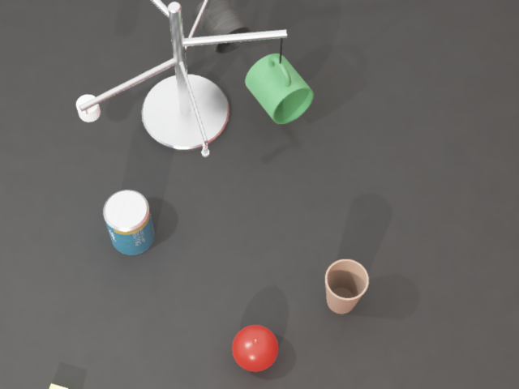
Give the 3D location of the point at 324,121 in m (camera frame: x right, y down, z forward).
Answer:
(0.119, -0.133, 1.723)

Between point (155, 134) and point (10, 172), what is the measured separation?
263 mm

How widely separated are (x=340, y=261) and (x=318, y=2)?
0.591 metres

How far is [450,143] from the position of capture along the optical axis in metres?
1.707

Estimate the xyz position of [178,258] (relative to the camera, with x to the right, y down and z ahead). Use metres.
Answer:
(-0.137, 0.108, 1.602)

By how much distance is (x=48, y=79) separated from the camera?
1.753m

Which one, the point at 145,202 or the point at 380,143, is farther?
the point at 380,143

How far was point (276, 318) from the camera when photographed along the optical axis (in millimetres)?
1557

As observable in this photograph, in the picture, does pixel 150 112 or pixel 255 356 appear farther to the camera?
pixel 150 112

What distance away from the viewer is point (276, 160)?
168.7cm

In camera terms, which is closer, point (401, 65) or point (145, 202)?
point (145, 202)

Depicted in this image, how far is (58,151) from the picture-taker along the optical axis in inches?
66.44

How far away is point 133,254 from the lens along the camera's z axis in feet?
5.237

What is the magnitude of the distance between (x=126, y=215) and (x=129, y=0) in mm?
524

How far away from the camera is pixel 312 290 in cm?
158.0

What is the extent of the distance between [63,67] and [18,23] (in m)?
0.137

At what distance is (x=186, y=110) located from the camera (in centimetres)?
169.6
